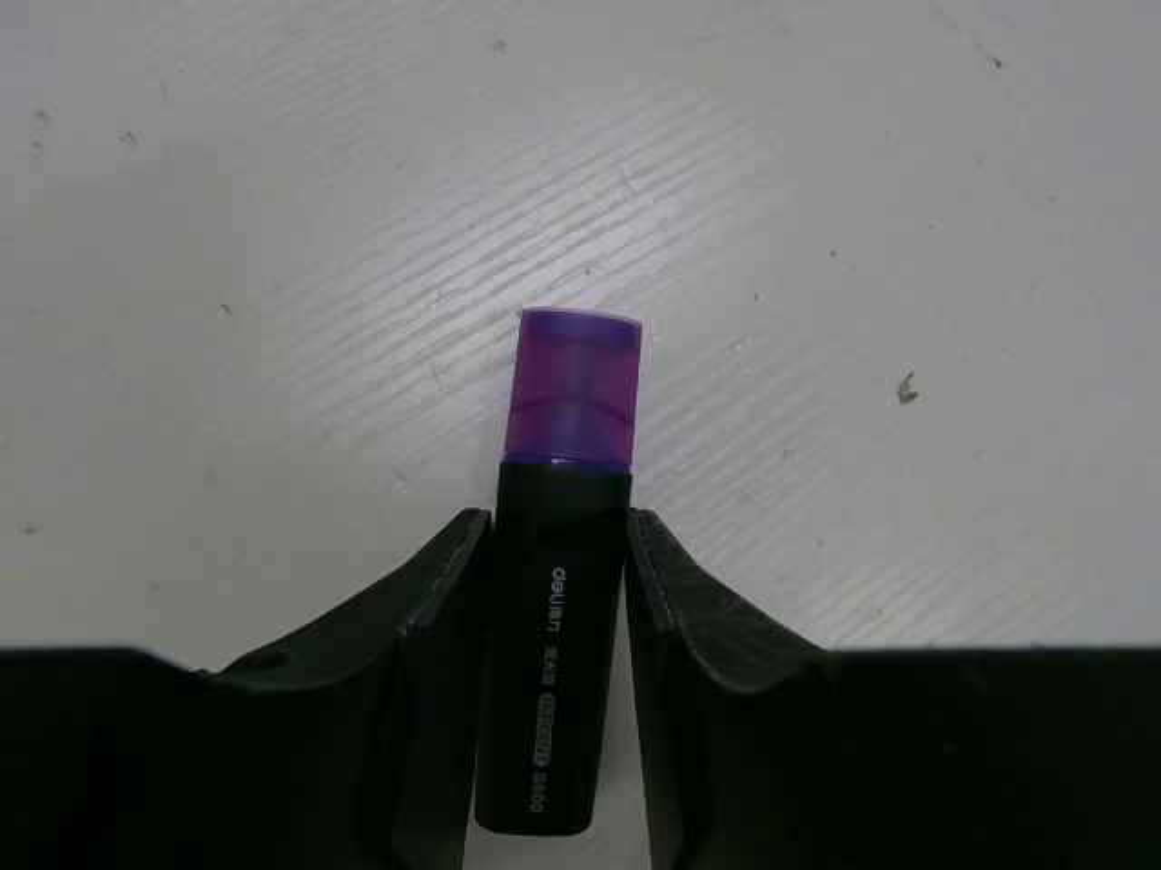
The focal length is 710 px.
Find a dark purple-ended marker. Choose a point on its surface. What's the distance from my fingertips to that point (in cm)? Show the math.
Where the fingertips would meet: pixel (557, 522), depth ≈ 14.9 cm
Dark purple-ended marker: pixel (563, 502), depth ≈ 13.4 cm
Forward = object depth − fingertip depth = 13.4 − 14.9 = -1.5 cm
Right of the fingertips ≈ 0.2 cm
Down from the fingertips ≈ -0.5 cm
Straight-line distance = √(forward² + right² + down²) = √((-1.5)² + 0.2² + (-0.5)²) = 1.6 cm
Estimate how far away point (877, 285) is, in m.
0.167
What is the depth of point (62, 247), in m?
0.151
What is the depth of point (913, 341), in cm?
16.6
